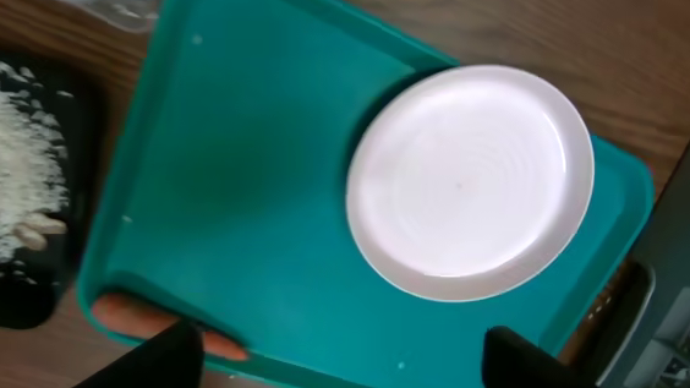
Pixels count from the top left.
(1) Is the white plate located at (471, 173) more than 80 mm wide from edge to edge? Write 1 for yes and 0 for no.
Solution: 1
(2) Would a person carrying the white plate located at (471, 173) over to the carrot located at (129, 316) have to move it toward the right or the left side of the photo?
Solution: left
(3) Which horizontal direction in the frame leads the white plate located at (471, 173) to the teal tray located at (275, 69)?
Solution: left
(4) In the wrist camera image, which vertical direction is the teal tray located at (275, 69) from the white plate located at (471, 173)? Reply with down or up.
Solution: up
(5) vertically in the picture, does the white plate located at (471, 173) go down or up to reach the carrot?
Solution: down
